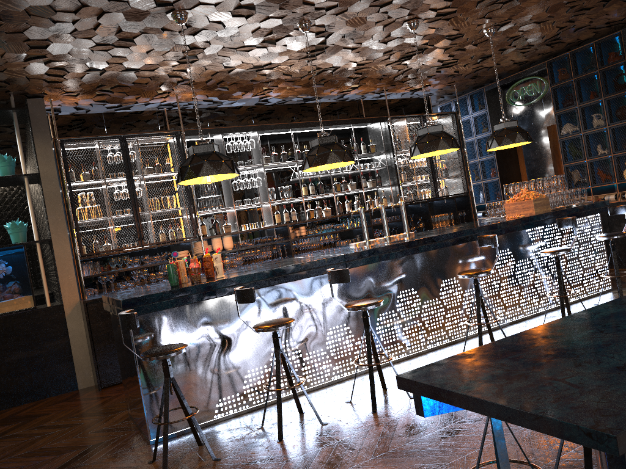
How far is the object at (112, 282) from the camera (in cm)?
694.3
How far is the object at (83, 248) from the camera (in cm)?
700.8
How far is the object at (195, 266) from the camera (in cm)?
490.1
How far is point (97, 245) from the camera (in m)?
7.03
